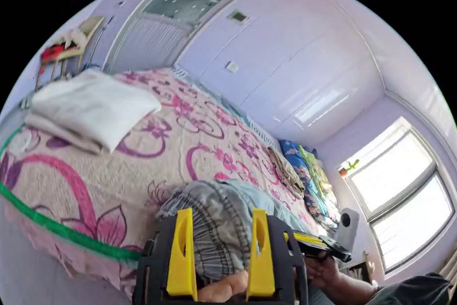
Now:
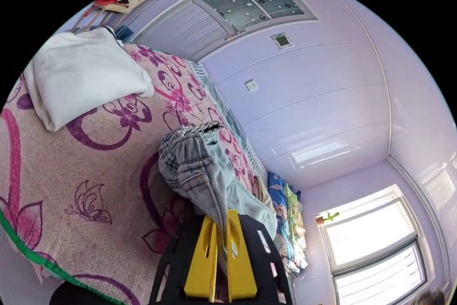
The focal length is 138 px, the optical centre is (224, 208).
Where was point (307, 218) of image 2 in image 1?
[330, 172]
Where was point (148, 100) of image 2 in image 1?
[161, 114]
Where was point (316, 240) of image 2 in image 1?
[344, 191]
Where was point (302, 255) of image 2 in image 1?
[335, 210]
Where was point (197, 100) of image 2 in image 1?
[193, 99]
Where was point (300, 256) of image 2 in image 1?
[334, 211]
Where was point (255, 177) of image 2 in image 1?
[269, 148]
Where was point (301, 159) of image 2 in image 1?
[306, 118]
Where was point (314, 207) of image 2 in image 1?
[334, 160]
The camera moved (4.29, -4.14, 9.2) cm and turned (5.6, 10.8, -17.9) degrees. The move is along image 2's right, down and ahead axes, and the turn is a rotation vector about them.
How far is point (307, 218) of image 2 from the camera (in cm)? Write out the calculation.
Same point in image 1: (330, 172)
Lens distortion: too large to triangulate
Estimated depth ≈ 200.8 cm
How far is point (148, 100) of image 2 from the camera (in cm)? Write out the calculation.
Same point in image 1: (161, 114)
Lens distortion: too large to triangulate
Estimated depth ≈ 32.6 cm
